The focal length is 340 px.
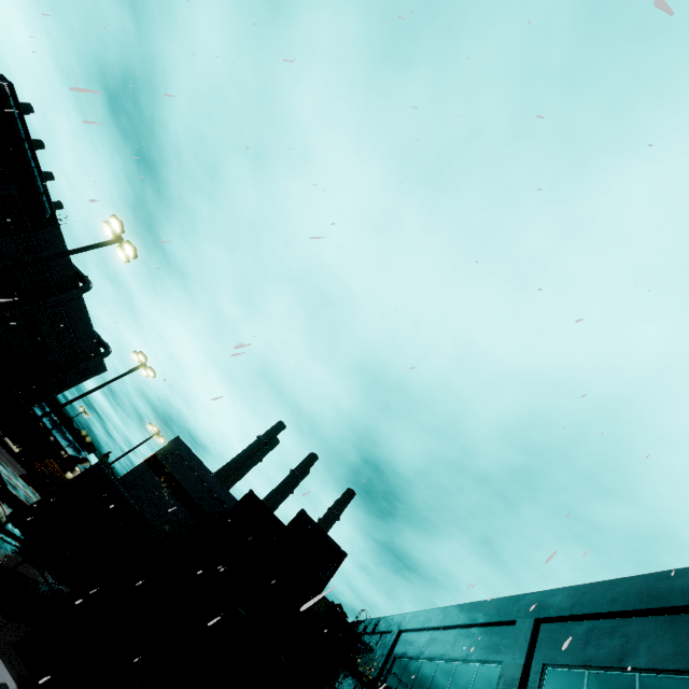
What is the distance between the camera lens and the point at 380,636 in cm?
2152

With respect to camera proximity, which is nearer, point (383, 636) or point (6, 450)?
point (383, 636)

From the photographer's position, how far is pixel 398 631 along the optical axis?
19484 millimetres

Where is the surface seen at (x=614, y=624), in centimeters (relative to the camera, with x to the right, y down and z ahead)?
(737, 766, 941)

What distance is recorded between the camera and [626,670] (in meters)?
8.43

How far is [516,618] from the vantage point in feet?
40.7

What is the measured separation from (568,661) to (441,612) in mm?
8506

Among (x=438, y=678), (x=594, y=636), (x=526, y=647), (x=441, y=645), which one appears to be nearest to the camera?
(x=594, y=636)

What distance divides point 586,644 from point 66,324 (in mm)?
58748

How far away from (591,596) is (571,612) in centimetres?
82

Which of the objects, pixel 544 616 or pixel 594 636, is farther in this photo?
pixel 544 616

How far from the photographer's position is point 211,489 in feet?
102

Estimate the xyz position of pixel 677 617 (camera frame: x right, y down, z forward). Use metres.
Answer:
(7.96, 6.52, 8.23)

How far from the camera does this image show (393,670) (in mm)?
17688

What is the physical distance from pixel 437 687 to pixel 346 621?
16941mm

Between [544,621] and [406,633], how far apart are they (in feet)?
34.8

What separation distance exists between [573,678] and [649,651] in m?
2.45

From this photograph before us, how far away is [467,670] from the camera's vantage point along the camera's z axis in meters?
13.1

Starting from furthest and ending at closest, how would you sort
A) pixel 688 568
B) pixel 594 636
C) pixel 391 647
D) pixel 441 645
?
pixel 391 647, pixel 441 645, pixel 594 636, pixel 688 568

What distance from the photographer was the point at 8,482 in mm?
12859

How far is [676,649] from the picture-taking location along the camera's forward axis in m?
7.79

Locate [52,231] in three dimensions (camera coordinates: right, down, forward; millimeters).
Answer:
(-32055, -12338, 37781)

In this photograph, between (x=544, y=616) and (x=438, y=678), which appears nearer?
(x=544, y=616)
